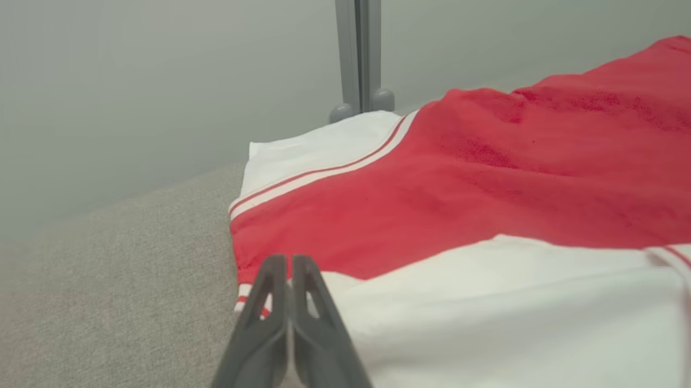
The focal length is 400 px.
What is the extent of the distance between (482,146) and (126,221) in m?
0.232

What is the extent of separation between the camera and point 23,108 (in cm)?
46.4

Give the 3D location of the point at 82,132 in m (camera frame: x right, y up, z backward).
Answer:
(-0.354, 0.085, -0.509)

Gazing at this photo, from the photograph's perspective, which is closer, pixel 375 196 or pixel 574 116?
pixel 375 196

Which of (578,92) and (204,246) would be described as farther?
(578,92)

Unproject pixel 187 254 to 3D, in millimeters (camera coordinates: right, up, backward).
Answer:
(-89, -34, -216)

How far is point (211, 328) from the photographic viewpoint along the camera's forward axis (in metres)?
0.170

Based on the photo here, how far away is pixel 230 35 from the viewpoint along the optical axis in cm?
53.2

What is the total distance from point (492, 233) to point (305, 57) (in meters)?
0.474

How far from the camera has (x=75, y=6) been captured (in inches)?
17.29

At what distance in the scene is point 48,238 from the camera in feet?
0.819

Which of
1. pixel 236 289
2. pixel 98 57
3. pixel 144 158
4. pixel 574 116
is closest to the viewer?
pixel 236 289

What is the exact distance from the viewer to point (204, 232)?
0.232 metres

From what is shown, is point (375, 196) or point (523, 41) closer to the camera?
point (375, 196)

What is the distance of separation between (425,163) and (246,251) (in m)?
0.113

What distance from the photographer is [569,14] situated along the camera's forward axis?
0.743 metres

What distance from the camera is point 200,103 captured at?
1.833 ft

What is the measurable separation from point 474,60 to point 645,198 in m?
0.582

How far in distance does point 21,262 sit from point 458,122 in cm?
29.3

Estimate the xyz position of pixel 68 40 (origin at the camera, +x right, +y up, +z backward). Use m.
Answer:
(-0.327, 0.185, -0.452)

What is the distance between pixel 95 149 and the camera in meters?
0.527

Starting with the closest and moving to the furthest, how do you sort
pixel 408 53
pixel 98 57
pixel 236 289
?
pixel 236 289, pixel 98 57, pixel 408 53

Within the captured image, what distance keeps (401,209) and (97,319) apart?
6.49 inches
